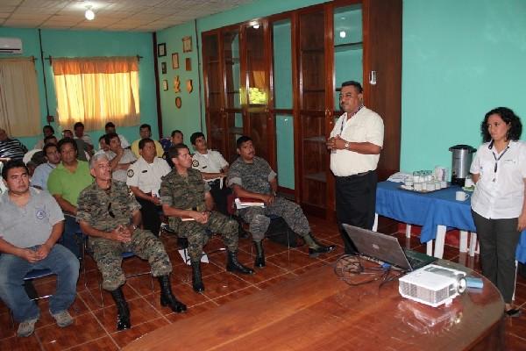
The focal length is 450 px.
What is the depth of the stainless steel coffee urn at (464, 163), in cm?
407.8
